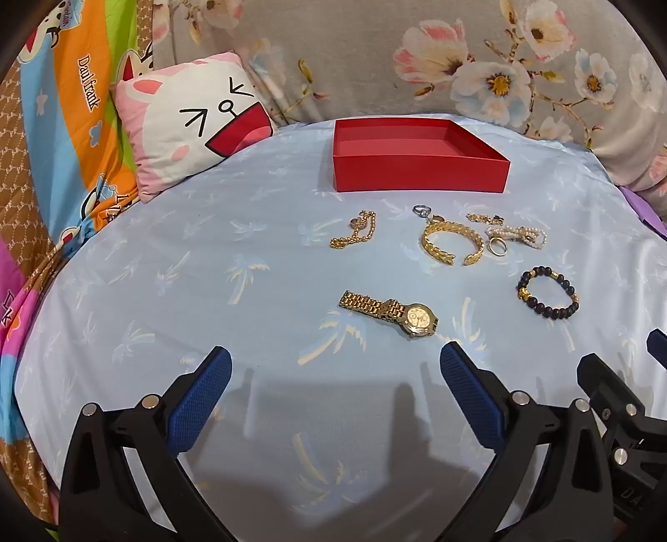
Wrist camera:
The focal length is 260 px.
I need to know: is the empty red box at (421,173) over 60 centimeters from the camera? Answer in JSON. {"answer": false}
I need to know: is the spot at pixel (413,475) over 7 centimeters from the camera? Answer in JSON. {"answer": true}
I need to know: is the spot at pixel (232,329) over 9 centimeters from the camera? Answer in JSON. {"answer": true}
